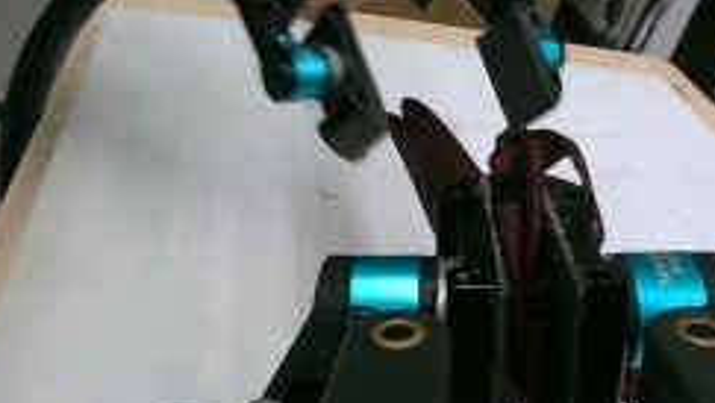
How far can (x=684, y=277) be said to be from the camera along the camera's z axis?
8.0cm

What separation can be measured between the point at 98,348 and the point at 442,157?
184mm

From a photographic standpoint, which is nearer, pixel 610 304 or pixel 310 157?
pixel 610 304

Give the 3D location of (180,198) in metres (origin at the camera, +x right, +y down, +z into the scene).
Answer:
(-0.092, -0.001, 0.356)

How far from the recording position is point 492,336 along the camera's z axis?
83 mm

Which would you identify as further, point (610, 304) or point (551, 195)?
point (551, 195)

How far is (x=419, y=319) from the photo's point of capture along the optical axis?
73 millimetres

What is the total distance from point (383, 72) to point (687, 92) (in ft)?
1.177

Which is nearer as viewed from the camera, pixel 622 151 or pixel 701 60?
pixel 622 151

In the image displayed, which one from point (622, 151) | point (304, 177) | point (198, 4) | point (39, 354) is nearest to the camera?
point (39, 354)

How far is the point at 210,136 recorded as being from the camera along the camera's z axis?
0.404 m

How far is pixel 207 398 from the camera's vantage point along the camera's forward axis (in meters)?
0.264

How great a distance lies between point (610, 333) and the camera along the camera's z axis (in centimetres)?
7.9

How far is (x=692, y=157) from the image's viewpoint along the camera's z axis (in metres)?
0.496

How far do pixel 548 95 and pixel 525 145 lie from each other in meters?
0.104

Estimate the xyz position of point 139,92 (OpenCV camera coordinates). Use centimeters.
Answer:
(-13.6, -6.9, 43.0)

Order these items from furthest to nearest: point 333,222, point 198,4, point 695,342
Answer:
point 198,4
point 333,222
point 695,342

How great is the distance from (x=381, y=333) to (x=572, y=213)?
4.2cm

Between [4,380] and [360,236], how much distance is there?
171mm

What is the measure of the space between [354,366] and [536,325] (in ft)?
0.128

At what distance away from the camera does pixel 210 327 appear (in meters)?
0.292

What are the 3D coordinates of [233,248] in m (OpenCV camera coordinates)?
(-0.060, 0.024, 0.332)

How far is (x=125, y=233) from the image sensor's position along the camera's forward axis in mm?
329
